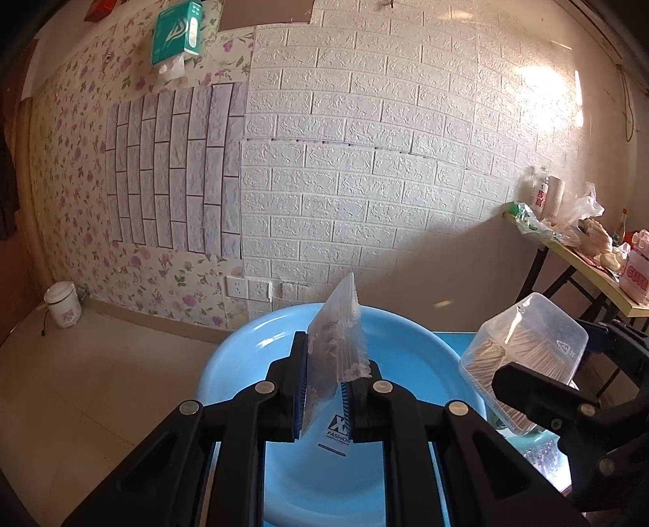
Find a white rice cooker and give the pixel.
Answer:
(61, 304)

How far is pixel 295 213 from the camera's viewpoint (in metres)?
0.752

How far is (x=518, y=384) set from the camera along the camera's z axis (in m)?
0.072

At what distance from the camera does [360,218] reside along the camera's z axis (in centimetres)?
75.0

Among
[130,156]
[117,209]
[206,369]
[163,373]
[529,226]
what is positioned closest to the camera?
[206,369]

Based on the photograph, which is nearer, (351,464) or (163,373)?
(351,464)

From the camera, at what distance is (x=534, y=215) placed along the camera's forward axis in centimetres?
51.0

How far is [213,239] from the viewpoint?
806mm

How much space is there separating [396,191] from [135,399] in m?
1.284

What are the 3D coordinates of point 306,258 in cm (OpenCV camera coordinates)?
(-5.7, -5.4, 82.5)

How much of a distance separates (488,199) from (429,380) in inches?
28.47

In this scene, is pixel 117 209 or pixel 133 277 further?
pixel 133 277

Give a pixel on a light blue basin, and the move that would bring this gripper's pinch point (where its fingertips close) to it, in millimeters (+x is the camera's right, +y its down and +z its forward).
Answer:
(405, 352), offset (97, 57, 143)

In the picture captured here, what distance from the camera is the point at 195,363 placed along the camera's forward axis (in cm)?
95.9

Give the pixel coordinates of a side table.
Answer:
(614, 292)

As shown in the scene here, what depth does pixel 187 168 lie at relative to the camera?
2.237ft

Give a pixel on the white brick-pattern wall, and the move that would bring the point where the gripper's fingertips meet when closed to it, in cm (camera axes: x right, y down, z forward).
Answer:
[405,161], offset (24.2, -36.9, 52.6)

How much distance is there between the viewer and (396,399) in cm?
6.9

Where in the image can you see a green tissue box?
(178, 32)

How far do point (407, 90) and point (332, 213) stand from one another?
455 mm

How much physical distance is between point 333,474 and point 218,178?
2.612 feet

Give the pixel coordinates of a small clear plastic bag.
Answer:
(334, 340)

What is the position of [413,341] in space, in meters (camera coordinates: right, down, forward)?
(0.104, 0.077, 0.271)
